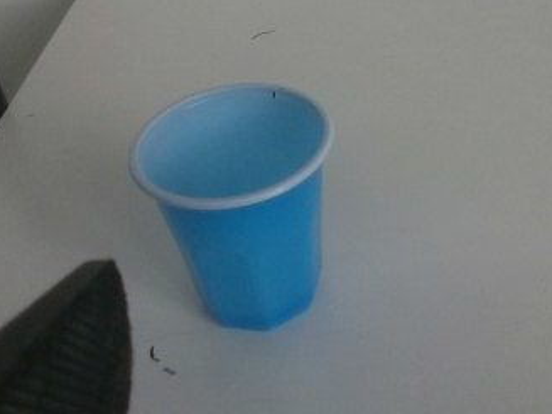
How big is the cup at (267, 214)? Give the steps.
Actual span ≈ 9.4 cm
Edge pixels: (200, 93), (313, 295)
Span in the image = √((313 − 200)² + (295 − 93)²) = 231 px
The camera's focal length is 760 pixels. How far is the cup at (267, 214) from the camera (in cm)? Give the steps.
Depth = focal length × actual span ÷ span in the image = 760 × 9.4 ÷ 231 = 30.9 cm
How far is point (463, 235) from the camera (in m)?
0.342
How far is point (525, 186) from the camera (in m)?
0.367
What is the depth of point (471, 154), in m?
0.390
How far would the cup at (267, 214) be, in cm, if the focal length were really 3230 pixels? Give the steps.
Depth = focal length × actual span ÷ span in the image = 3230 × 9.4 ÷ 231 = 131.4 cm
